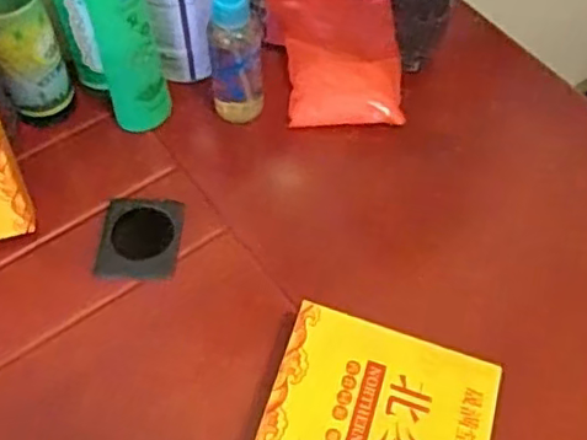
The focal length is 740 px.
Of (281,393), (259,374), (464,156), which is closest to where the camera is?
(281,393)

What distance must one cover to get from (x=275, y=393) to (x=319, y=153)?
0.792ft

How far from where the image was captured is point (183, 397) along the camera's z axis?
0.492 meters

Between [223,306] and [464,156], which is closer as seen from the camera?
[223,306]

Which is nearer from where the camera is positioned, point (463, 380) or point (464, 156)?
point (463, 380)

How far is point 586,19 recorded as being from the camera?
147.7 cm

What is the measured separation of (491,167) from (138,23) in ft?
0.993

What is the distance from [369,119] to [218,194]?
0.136 metres

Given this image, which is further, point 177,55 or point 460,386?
point 177,55

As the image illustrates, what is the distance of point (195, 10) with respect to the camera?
57.1 centimetres

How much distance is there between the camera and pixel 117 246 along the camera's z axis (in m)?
0.545

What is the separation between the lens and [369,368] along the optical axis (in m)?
0.458

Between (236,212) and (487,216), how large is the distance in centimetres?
20.1

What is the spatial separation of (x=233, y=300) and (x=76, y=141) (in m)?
0.193

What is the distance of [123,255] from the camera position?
0.540 meters

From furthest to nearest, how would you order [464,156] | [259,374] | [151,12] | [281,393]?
1. [464,156]
2. [151,12]
3. [259,374]
4. [281,393]

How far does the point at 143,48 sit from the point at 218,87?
0.070 meters

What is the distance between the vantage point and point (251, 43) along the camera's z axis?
55.1 centimetres

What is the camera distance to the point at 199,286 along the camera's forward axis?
52.7 cm

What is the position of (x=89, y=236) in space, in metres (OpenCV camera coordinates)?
(-0.150, 0.012, 0.549)

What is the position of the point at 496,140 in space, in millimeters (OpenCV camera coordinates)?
(170, -67, 620)

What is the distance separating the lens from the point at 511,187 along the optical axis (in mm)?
603

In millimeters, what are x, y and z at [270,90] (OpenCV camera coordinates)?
(-20, -113, 648)
